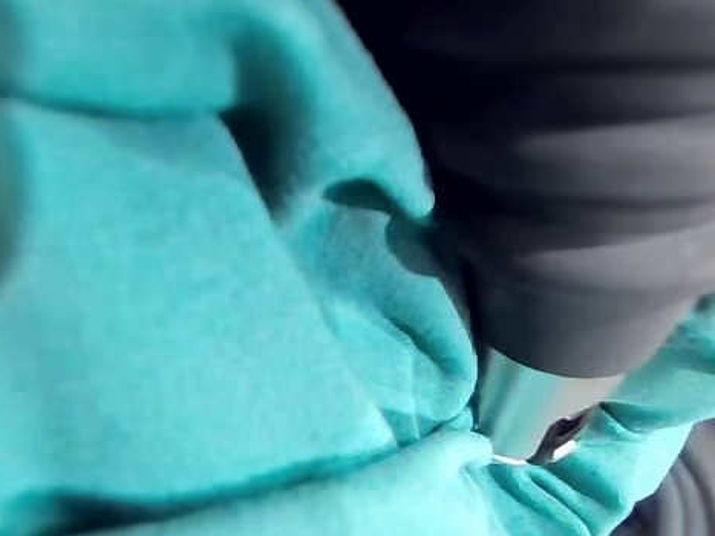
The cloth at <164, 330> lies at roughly 87 millimeters from the camera.
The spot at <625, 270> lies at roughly 106 millimeters from the camera.
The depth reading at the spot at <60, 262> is 83 millimeters.
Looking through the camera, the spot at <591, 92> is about 89 millimeters away.
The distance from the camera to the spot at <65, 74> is 85 millimeters.
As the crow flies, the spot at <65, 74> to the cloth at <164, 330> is 49 millimeters.
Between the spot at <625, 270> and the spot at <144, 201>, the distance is 105 millimeters.
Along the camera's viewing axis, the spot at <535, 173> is 99 millimeters out.
